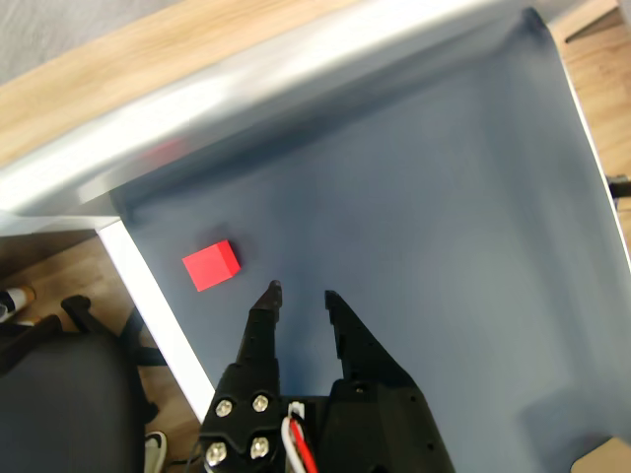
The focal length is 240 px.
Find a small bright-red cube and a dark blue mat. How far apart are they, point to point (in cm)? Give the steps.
Small bright-red cube: pixel (213, 265), depth ~ 19.2 cm
Dark blue mat: pixel (423, 196), depth ~ 23.6 cm
Difference in the image plane ~ 19.7 cm
Depth difference = 23.6 - 19.2 = 4.4 cm
Total distance = sqrt(difference in the image plane**2 + depth difference**2) = sqrt(19.7**2 + 4.4**2) = 20.2 cm
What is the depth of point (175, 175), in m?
0.222
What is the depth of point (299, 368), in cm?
23.4
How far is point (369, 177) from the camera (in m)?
0.232
